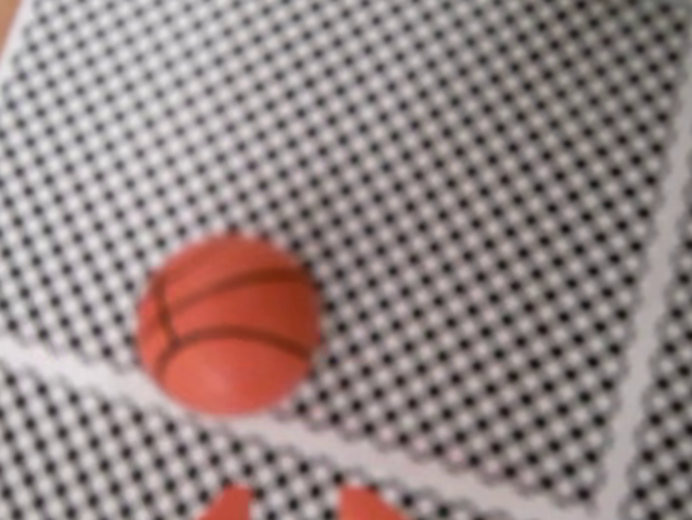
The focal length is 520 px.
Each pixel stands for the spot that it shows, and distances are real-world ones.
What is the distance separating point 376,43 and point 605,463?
0.594 ft

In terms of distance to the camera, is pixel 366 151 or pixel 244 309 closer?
pixel 244 309

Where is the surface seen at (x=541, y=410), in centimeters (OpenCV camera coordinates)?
(7.3, 5.6, 20.1)

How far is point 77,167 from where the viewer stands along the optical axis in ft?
0.664

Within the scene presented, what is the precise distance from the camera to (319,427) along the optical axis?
19.7 cm

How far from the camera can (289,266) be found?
0.511 ft

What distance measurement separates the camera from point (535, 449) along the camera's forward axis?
20.0 centimetres

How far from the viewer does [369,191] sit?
0.672 feet

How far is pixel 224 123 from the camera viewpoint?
0.205 metres

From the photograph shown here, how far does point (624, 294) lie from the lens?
207 millimetres

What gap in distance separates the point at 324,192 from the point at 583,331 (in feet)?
0.366

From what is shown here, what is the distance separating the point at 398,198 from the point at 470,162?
1.25 inches

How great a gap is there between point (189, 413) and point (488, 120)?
6.35 inches

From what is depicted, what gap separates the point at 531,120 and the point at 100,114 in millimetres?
171

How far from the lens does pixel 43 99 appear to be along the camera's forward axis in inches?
8.03

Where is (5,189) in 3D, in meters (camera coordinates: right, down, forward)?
(-0.134, -0.028, 0.200)

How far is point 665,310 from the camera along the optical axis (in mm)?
206

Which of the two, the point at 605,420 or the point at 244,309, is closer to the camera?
the point at 244,309

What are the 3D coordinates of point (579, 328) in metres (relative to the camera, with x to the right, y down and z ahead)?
(0.088, 0.026, 0.204)

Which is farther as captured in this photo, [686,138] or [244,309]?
[686,138]

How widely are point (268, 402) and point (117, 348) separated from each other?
0.258 feet
